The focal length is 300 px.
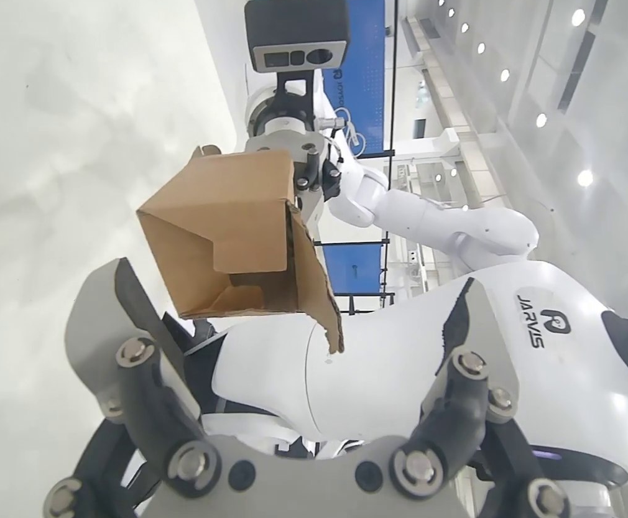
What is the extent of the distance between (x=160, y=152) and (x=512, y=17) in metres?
6.55

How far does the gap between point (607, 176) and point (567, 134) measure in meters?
0.90

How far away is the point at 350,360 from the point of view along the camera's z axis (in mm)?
457

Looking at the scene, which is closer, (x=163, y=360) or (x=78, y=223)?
(x=163, y=360)

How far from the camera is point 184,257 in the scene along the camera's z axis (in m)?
0.18

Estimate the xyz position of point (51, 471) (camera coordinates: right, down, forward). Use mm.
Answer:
(-246, 199, 249)

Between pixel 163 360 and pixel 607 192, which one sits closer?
pixel 163 360

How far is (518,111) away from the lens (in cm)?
481.4

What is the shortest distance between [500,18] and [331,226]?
15.323 feet

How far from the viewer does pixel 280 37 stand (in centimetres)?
18.4

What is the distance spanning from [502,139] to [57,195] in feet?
20.91

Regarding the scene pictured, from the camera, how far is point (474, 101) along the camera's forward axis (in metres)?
5.72

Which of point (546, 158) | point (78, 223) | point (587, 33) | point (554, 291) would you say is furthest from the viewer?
point (546, 158)

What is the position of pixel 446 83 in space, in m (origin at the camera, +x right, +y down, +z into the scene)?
(2.784, -3.675, 6.203)

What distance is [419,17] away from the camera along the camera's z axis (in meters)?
6.53

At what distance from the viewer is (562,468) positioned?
11.74 inches

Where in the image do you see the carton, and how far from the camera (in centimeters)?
(220, 238), 16.1 centimeters

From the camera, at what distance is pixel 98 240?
321 millimetres
